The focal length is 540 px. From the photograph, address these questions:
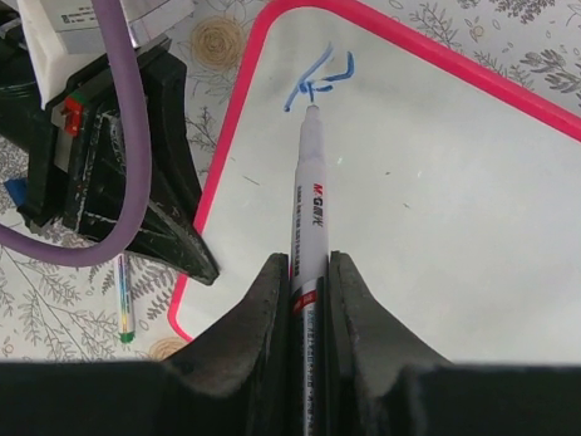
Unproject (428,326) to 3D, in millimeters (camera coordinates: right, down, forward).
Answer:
(72, 56, 283)

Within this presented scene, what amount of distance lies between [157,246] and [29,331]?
17.7 centimetres

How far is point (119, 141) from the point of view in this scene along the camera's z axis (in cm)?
24.5

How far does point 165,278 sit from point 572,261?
28.2 centimetres

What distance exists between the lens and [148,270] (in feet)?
1.331

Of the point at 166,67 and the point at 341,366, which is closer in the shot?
the point at 341,366

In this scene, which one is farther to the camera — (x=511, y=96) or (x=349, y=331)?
(x=511, y=96)

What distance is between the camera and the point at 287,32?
19.3 cm

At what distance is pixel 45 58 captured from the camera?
21.0 centimetres

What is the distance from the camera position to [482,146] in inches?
7.69

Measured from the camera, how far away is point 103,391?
34 millimetres

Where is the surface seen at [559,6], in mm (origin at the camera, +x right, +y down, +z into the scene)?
(200, -157, 388)

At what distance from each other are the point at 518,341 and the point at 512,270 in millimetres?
53

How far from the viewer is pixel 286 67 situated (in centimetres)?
20.3

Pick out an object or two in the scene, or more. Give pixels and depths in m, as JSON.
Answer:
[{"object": "white pen", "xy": [310, 186], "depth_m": 0.155}]

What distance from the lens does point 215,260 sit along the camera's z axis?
30.6cm

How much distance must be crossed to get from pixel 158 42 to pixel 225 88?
129 mm

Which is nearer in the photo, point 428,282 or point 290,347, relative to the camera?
point 290,347
